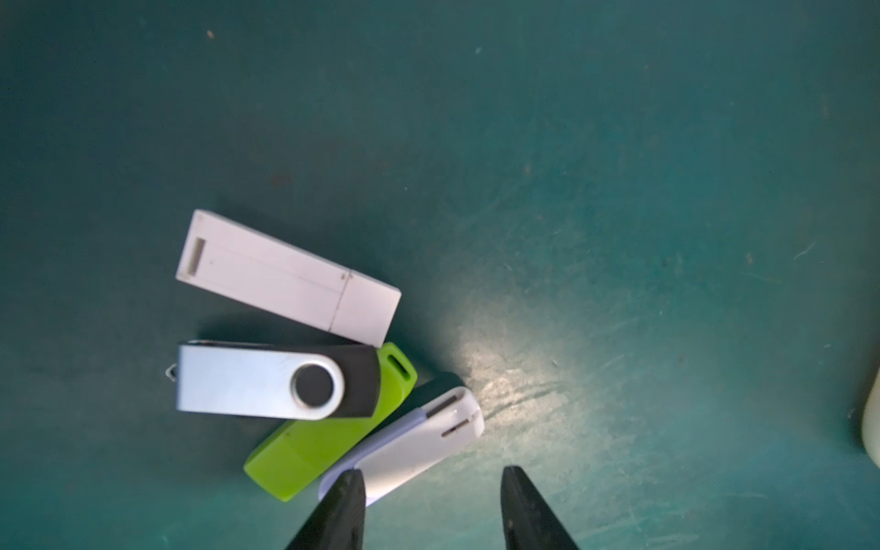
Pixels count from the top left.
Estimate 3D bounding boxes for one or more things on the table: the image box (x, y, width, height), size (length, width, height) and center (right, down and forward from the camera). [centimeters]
1. white plastic object: [176, 341, 169, 79]; [4.2, 1.7, 1.6]; [-4.9, 2.5, 8.6] cm

